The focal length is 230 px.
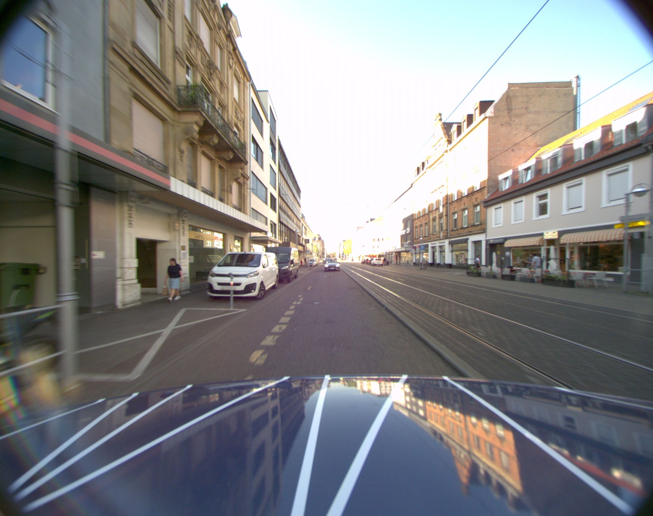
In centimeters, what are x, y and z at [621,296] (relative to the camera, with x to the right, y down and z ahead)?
(1261, 152, 984)

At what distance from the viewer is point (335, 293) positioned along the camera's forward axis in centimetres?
1084

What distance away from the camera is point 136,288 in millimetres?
7499

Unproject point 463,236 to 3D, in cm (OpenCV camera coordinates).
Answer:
(1678, -294, 2825)

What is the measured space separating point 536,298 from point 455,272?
17788mm

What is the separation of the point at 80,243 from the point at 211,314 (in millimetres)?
3741

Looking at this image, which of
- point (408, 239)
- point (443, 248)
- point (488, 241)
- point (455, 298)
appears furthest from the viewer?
point (408, 239)

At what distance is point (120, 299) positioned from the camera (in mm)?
6975

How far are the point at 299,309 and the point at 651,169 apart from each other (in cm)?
1897

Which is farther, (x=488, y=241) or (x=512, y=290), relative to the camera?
(x=488, y=241)

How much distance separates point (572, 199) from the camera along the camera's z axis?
1579 centimetres

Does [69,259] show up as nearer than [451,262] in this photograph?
Yes

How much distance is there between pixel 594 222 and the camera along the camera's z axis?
1427cm

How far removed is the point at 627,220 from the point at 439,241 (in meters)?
22.7

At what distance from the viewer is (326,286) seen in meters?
13.4

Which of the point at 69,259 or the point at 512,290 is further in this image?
the point at 512,290

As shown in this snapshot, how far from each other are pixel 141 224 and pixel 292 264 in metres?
8.49

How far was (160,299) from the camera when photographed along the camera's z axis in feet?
26.3

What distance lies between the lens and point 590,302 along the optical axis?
27.7 feet

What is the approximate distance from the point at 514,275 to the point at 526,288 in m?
6.30

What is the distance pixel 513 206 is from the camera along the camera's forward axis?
67.8 feet

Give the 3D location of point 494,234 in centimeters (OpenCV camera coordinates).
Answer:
(1674, -257, 2298)

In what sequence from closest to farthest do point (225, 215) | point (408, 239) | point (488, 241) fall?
1. point (225, 215)
2. point (488, 241)
3. point (408, 239)
